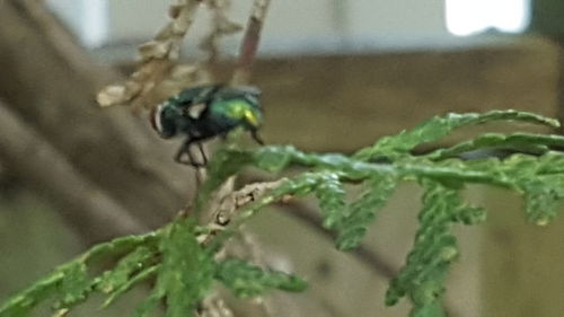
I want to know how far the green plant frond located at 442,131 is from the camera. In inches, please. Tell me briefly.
Roughly 6 in from the viewpoint.
